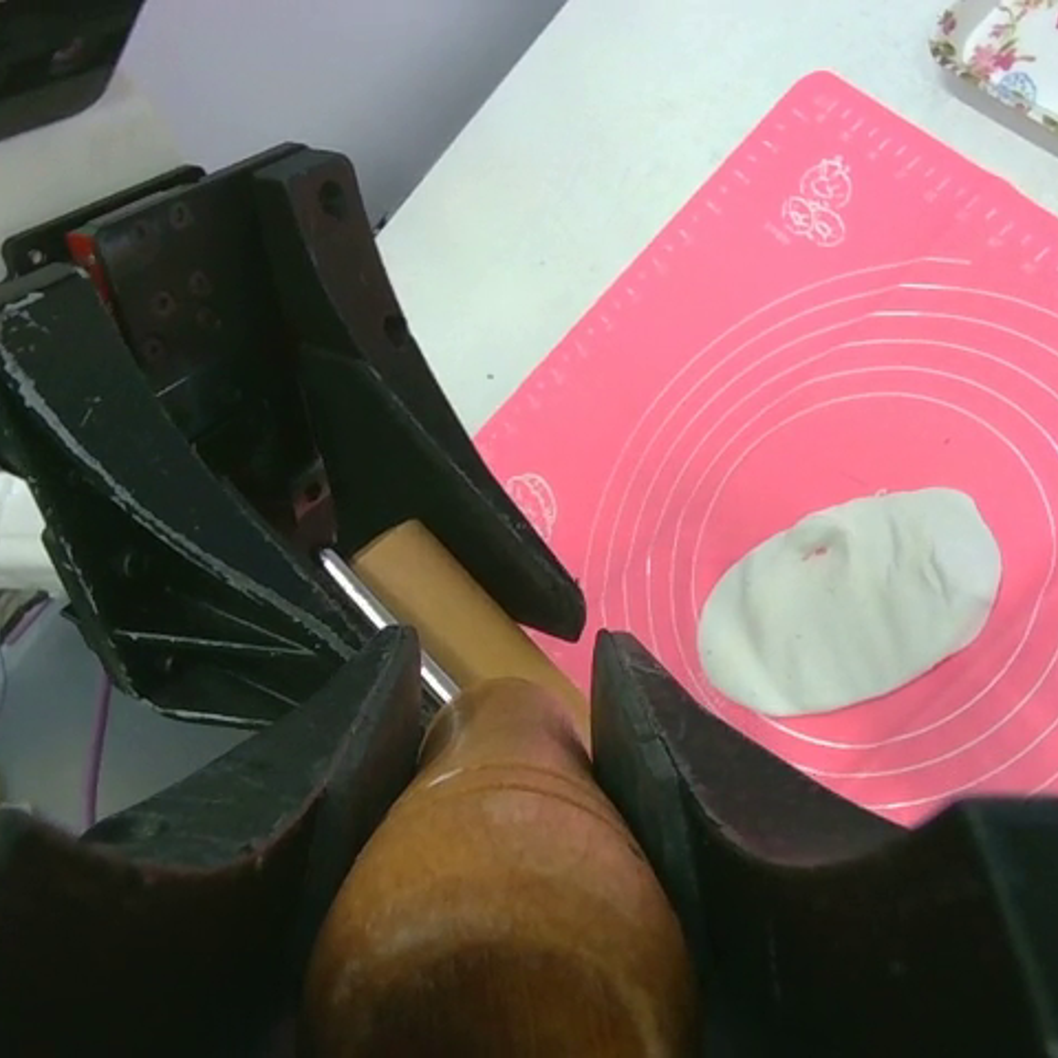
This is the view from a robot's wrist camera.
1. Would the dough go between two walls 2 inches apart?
no
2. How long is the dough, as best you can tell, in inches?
5.0 inches
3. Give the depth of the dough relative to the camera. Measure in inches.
15.0 inches
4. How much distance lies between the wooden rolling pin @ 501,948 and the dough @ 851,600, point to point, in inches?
13.4 inches
